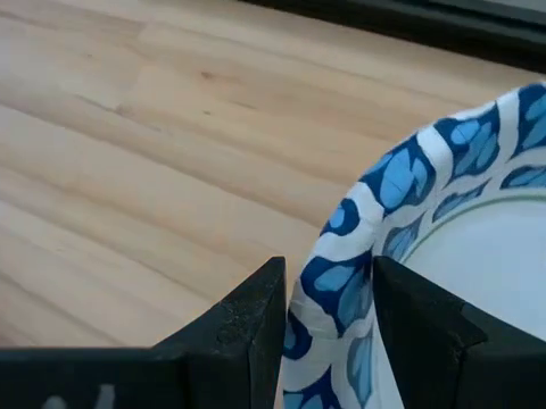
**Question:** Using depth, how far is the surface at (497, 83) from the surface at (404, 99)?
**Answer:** Roughly 5.5 cm in a straight line.

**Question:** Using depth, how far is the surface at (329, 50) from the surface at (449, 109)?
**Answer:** Roughly 8.4 cm in a straight line.

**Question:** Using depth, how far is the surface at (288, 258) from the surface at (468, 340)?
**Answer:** Roughly 13.2 cm in a straight line.

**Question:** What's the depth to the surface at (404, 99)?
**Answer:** Maybe 21.1 cm.

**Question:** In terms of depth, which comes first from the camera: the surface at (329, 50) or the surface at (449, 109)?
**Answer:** Going with the surface at (449, 109).

